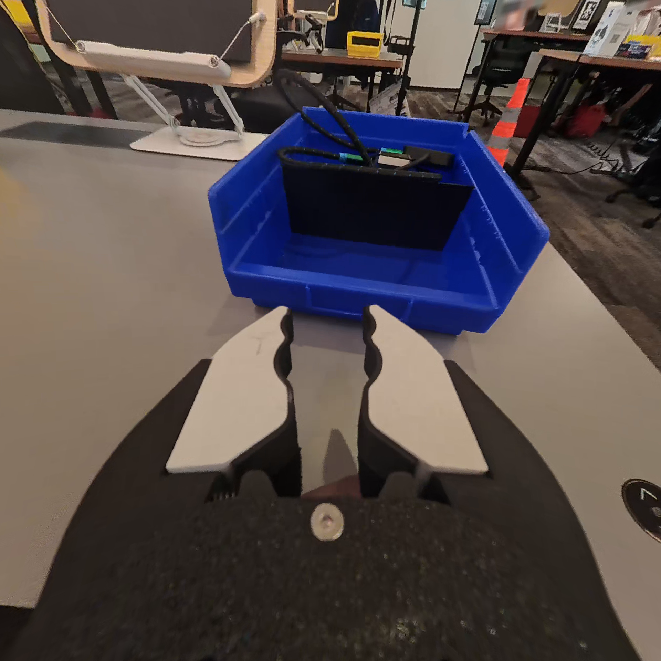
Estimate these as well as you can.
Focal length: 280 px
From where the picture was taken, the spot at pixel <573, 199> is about 219 cm away.
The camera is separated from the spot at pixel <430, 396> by 8 cm.
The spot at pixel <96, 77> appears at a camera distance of 217 cm.
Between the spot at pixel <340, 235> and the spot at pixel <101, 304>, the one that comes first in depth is the spot at pixel <101, 304>.
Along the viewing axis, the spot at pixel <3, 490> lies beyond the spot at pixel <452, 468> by 9 cm.
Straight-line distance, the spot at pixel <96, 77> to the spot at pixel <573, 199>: 387 cm.
